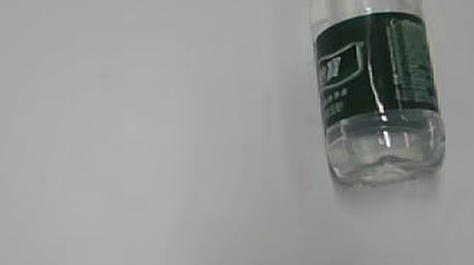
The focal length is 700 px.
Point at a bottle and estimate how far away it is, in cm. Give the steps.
Location: (378, 96)
Edge pixels: (314, 37), (422, 24)
Span in pixels = √((422 − 314)² + (37 − 24)²) = 109 px
Actual span ≈ 5.6 cm
Depth = focal length × actual span ÷ span in pixels = 700 × 5.6 ÷ 109 = 36.0 cm
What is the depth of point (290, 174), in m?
0.41
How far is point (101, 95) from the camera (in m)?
0.43
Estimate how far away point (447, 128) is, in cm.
41.0
